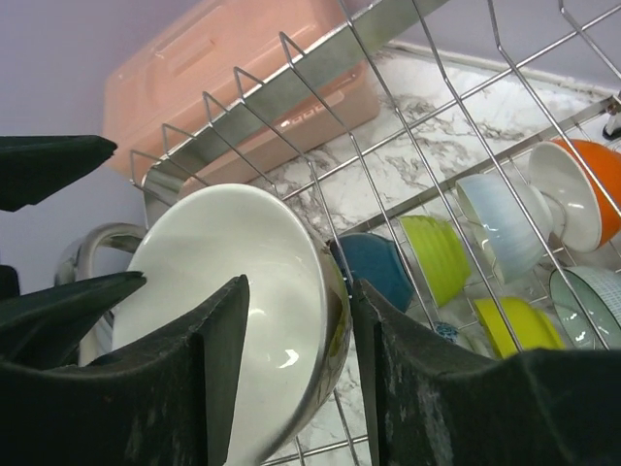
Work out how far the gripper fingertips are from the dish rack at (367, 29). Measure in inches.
5.8 inches
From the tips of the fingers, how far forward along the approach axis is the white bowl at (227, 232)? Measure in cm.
4.0 centimetres
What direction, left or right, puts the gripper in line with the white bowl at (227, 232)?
left
